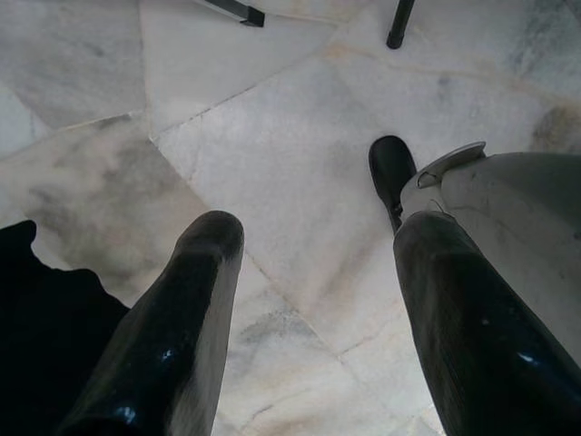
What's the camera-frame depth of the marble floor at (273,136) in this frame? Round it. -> The depth is 59 cm.
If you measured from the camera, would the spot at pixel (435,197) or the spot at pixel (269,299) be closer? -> It looks like the spot at pixel (435,197) is nearer.
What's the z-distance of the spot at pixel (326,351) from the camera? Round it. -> The depth is 66 cm.
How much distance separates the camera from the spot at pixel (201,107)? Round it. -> I'd estimate 60 cm.
